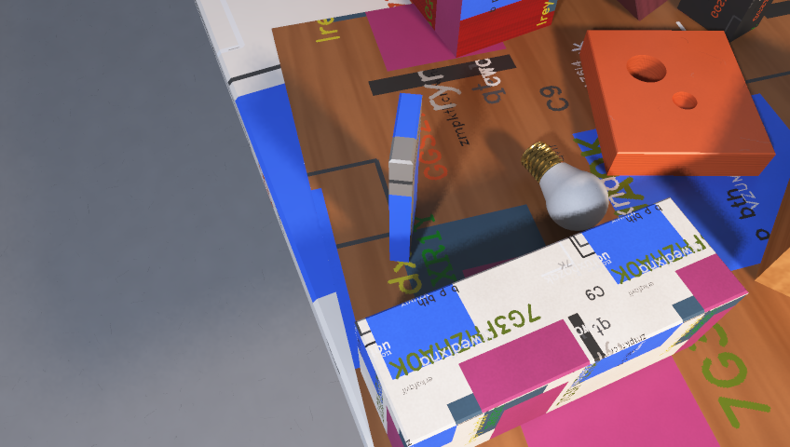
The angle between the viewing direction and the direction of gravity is 33 deg.
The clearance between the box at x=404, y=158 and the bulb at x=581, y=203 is 5 cm.
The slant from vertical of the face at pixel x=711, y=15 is 0 deg.
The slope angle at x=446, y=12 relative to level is 90 deg.
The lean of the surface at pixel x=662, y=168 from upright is 0 deg.
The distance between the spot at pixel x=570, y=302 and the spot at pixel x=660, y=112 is 13 cm.
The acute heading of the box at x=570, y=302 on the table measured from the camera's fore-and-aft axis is 66 deg.
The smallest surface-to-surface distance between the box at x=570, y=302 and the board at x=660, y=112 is 4 cm.
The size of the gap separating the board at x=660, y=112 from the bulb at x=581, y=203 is 2 cm.
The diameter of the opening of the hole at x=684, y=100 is 1 cm.
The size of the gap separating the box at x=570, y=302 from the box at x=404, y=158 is 3 cm.
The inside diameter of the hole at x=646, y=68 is 2 cm.
